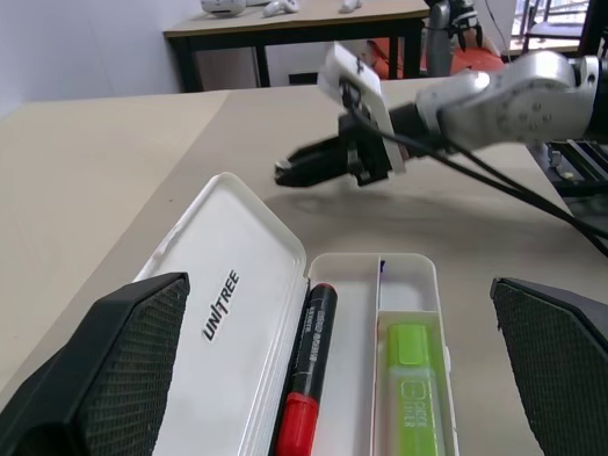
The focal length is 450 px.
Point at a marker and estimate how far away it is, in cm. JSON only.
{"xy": [306, 378], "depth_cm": 23.2}
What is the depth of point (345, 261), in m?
0.325
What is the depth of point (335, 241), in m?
0.354
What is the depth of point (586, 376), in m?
0.069
